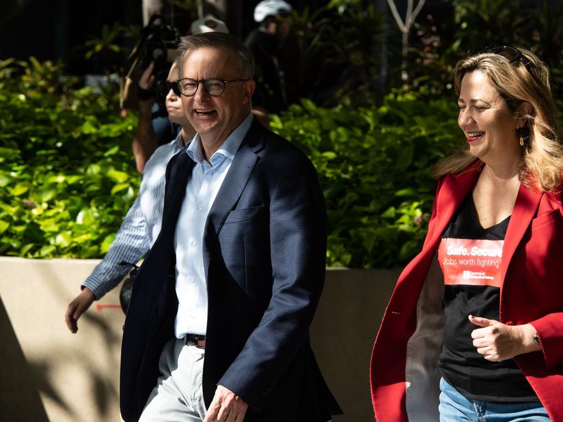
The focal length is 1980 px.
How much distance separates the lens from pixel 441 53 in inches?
774

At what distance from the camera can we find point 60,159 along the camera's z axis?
13.6 metres

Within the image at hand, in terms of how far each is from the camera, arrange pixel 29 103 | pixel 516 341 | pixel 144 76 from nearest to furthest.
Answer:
pixel 516 341
pixel 144 76
pixel 29 103

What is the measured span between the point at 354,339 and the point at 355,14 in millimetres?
13400

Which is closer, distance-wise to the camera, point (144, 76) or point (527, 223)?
point (527, 223)

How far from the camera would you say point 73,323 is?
679cm

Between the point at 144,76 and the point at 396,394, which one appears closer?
the point at 396,394

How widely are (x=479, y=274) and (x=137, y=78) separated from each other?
4.32 meters

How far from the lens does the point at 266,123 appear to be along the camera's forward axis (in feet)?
32.2

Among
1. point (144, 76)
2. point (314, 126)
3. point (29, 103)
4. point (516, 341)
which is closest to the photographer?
point (516, 341)

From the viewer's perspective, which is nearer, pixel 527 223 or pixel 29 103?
pixel 527 223

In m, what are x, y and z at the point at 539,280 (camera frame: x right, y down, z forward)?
(0.69, 0.19, 5.31)

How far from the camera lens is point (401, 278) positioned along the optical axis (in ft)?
19.2

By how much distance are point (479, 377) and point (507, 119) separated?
0.74 meters

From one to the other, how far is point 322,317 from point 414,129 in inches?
158

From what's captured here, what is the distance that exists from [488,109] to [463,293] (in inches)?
20.8

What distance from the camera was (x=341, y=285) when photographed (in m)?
9.44

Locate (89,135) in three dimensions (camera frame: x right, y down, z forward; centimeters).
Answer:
(-142, -56, 1469)

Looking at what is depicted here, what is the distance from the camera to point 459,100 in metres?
5.82

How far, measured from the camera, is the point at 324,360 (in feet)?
31.2

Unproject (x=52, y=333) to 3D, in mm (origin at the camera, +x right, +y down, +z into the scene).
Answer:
(-1160, 623, 10059)

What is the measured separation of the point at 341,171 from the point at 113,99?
9.59 metres

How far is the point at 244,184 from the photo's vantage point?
18.8 ft
